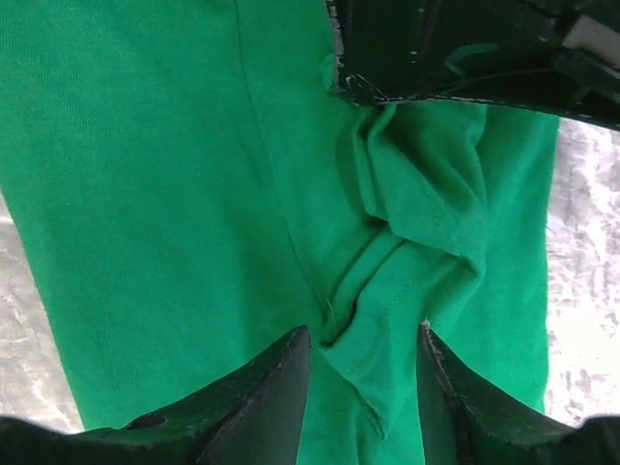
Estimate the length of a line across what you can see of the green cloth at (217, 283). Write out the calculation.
Actual size ≈ 19.7 cm
Opposite edges: (37, 283), (546, 283)
Apparent size = 546 - 37 = 509 px
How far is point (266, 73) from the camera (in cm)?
15.6
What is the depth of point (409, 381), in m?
0.194
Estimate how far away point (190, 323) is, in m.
0.160
